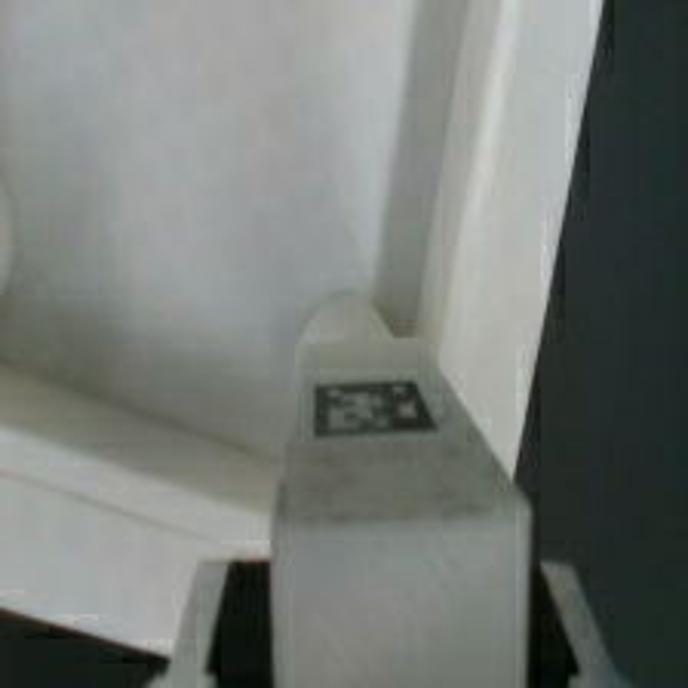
Guess how far the spot at 655,618 is from the lens. No need to be exact.
18 cm
which is deeper the spot at 4,367 or the spot at 606,532
the spot at 606,532
Give me the depth of the spot at 588,207. No need to be exact.
16 cm
What's the depth of the spot at 416,287 in this frame? No need to be exact.
15 cm
Does the spot at 216,256 appear closer to the camera than the spot at 652,219 in this picture? Answer yes or no.
yes
